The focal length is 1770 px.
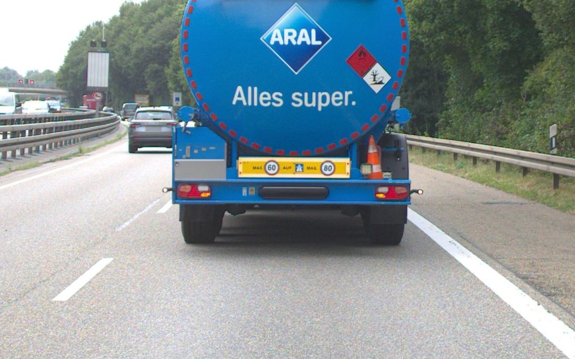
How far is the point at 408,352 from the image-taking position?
36.3 feet

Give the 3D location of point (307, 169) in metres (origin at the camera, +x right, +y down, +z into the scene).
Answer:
(0.20, -0.10, 17.29)

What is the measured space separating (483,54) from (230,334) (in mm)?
54997

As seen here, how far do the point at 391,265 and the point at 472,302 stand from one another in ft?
10.4

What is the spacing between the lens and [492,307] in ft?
44.7

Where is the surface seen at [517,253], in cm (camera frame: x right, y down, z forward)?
(243, 78, 1868)

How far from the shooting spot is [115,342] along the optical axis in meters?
11.4

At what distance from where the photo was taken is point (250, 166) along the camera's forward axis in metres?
17.0

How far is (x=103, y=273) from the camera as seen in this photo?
1599 cm

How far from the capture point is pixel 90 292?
14.5 m

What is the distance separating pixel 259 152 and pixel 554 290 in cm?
428

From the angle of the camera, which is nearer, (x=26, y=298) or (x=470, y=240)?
(x=26, y=298)

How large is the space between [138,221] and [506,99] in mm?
39422

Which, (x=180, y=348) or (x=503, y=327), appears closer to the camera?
(x=180, y=348)

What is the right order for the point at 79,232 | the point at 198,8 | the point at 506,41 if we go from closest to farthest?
1. the point at 198,8
2. the point at 79,232
3. the point at 506,41

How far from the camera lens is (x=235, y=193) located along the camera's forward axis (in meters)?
17.4

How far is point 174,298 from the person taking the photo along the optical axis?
46.1ft

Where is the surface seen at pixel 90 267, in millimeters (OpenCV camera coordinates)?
(-1838, 819, 16554)

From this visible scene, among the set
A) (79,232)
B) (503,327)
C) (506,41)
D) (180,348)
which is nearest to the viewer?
(180,348)

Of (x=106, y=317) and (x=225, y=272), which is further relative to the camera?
(x=225, y=272)

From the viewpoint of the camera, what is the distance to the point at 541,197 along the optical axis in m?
30.0

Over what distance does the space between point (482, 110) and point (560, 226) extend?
44548 millimetres

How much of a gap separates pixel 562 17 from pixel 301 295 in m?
34.1
